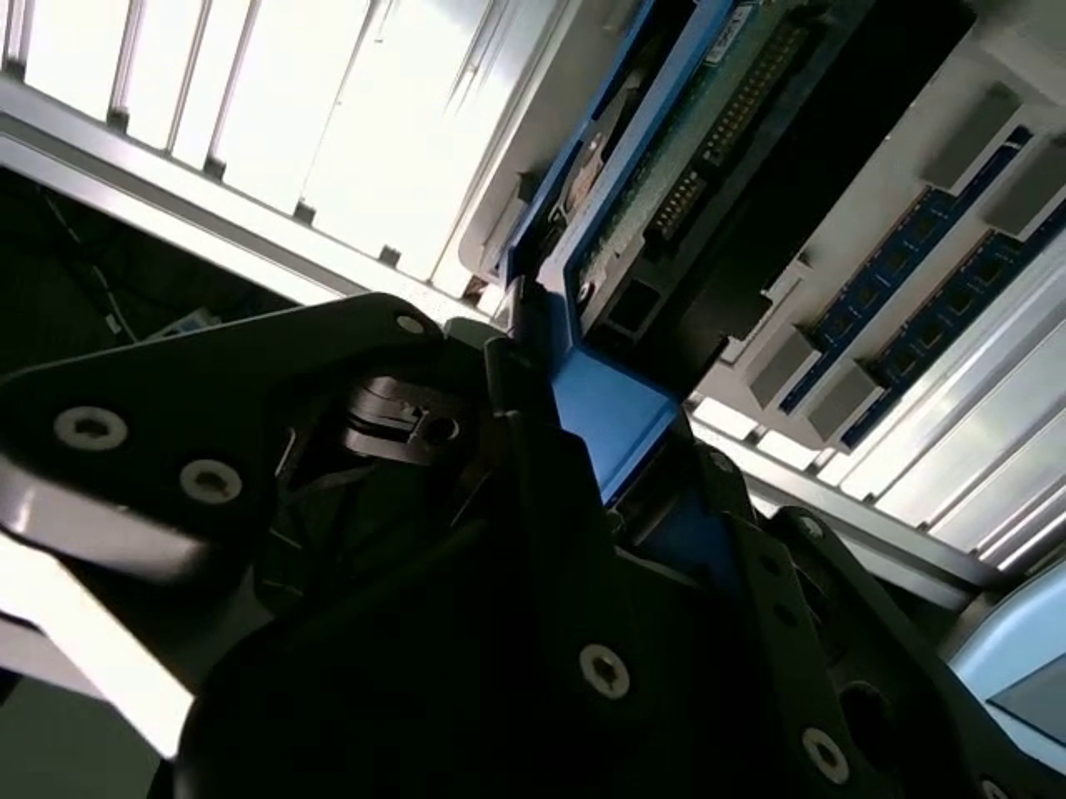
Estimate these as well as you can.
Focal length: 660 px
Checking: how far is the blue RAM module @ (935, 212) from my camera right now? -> Around 25.5 centimeters.
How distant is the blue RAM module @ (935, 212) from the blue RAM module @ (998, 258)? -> It's about 3.6 centimeters.
